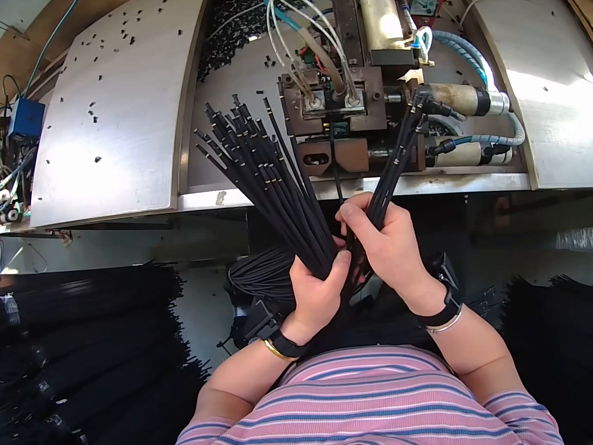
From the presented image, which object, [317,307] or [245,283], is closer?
[317,307]

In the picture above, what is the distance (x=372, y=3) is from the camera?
0.777 ft

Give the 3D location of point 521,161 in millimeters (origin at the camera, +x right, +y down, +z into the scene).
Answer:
(350, -96, 311)

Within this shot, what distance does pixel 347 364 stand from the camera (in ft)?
1.116

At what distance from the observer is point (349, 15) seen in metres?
0.281

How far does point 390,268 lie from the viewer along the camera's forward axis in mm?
263

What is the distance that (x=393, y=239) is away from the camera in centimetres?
26.3

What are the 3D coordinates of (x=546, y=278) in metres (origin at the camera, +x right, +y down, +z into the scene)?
(1.134, 0.269, 0.833)

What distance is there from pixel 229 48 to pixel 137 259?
105.2cm

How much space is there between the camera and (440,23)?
0.407 metres

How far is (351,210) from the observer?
0.277m

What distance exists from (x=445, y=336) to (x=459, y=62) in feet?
1.593

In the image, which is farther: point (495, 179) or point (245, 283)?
point (245, 283)

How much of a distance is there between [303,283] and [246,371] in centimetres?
16.0

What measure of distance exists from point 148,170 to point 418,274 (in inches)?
15.40

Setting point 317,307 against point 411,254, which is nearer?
point 411,254

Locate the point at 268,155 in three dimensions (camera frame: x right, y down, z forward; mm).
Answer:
(-24, -58, 229)

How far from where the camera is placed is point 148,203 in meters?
0.358

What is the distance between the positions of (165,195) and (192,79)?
0.682 feet

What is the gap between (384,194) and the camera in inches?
10.12

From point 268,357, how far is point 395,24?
0.463m

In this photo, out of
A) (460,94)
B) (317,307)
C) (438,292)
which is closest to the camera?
(460,94)

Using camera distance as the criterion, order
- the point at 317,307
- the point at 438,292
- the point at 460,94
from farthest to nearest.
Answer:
the point at 317,307
the point at 438,292
the point at 460,94
